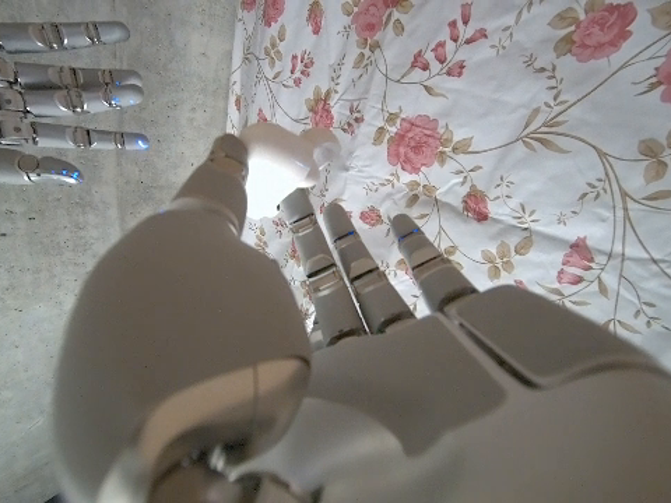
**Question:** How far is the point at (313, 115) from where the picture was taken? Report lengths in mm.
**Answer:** Approximately 598 mm.

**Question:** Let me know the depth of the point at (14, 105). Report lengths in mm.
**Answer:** Approximately 229 mm.

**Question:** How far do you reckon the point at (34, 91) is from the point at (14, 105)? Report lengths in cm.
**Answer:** Approximately 1.8 cm.

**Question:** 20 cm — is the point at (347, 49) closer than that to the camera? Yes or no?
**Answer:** No.

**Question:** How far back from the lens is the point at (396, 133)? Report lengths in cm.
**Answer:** Approximately 50.0 cm.

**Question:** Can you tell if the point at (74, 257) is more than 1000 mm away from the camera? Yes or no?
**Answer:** No.

